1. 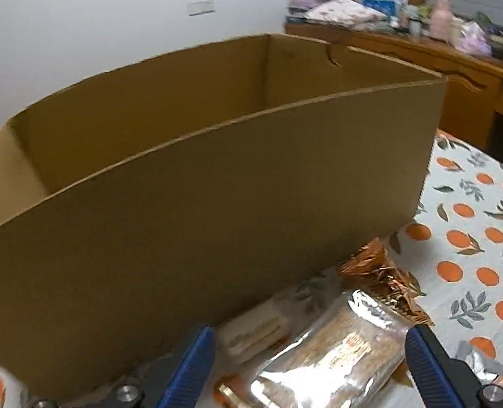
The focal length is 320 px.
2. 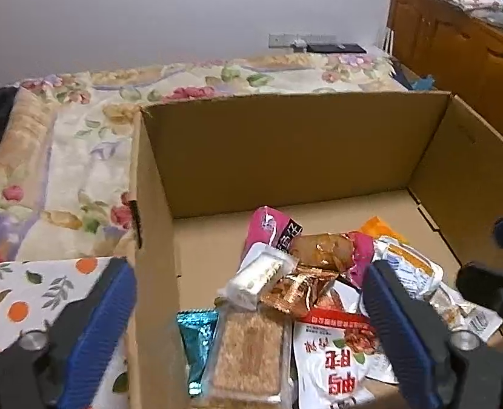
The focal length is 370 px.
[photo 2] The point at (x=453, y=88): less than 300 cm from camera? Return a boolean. true
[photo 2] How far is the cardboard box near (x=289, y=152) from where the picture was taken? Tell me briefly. Approximately 33.3 cm.
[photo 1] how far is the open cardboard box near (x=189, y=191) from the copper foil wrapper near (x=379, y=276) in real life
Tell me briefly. ~12.4 cm
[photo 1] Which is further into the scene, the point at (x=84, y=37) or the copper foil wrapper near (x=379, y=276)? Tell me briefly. The point at (x=84, y=37) is more distant.
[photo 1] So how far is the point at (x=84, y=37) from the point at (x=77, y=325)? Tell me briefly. Looks like 192.9 cm.
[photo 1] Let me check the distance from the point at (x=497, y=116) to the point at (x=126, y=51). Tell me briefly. Straight line: 194.7 cm.
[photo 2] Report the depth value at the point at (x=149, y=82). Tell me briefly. The point at (x=149, y=82) sits about 113.5 cm away.
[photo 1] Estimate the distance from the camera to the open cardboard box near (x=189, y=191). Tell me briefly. Its depth is about 12.3 cm.
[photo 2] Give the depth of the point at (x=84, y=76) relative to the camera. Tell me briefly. Looks like 110.0 cm.
